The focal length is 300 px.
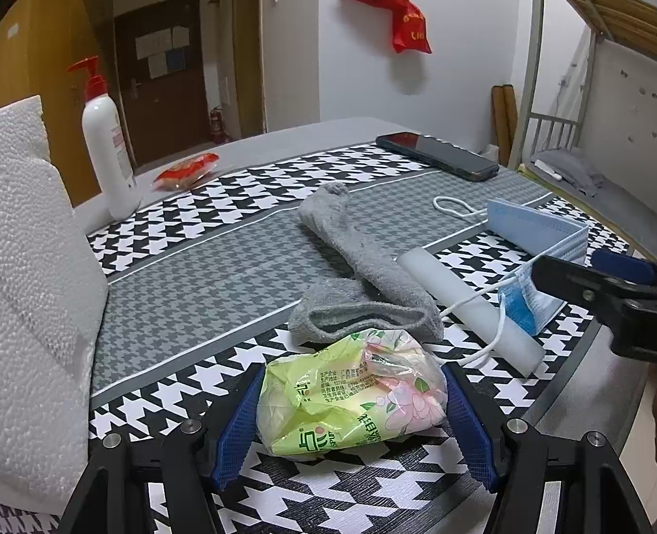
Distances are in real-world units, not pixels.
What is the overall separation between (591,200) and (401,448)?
143.4cm

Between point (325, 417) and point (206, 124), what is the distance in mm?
3944

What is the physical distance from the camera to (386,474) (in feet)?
0.315

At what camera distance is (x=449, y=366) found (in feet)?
0.337

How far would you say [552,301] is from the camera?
0.136 metres

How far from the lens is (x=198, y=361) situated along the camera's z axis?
0.467 ft

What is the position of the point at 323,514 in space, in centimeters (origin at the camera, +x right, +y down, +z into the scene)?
(-0.4, 9.4, 8.4)

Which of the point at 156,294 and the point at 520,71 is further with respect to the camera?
the point at 520,71

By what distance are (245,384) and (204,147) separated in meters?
3.711

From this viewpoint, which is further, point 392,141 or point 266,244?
point 392,141

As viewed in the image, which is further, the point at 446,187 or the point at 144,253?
the point at 446,187

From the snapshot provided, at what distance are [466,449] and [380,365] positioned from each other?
44 millimetres

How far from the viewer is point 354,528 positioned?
7.9cm

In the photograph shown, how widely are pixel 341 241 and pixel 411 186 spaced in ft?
0.501

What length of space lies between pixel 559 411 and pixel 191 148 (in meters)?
3.980

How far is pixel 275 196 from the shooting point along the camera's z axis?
28.0 cm

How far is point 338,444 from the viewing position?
0.084 m

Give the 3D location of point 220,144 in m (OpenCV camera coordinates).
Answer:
(-1.326, -1.488, 3.215)

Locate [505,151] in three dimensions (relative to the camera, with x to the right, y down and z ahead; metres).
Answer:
(1.293, -0.893, 1.815)

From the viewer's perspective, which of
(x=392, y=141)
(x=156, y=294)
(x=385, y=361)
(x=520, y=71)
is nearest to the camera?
(x=385, y=361)

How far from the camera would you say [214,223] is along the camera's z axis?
0.251 meters

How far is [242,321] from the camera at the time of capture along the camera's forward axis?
16.3 cm

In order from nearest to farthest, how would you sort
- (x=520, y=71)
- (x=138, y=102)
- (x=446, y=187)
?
(x=446, y=187), (x=520, y=71), (x=138, y=102)
